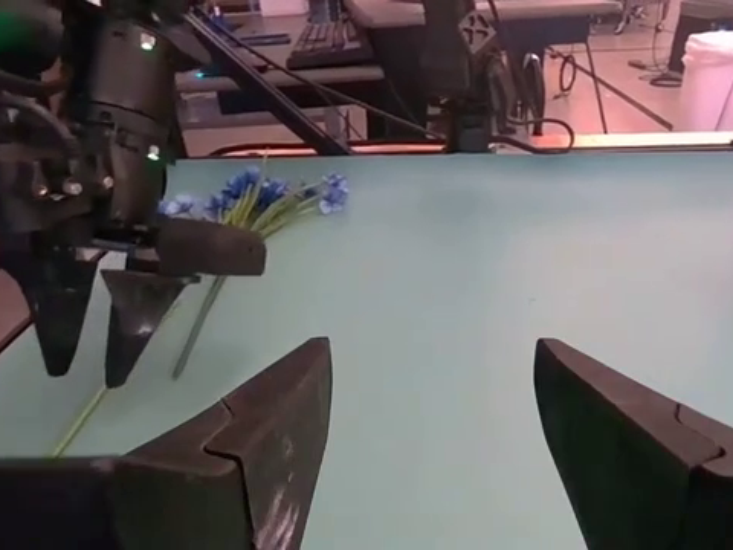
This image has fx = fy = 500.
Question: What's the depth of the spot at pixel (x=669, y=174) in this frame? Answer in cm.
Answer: 54.1

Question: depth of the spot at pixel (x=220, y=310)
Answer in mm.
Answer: 400

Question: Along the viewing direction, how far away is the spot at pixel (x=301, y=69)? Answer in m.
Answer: 0.873

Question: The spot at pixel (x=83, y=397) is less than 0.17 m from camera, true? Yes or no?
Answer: No

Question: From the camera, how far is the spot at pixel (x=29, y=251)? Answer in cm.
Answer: 27.5

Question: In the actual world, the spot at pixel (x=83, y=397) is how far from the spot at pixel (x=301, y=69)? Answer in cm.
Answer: 70.1

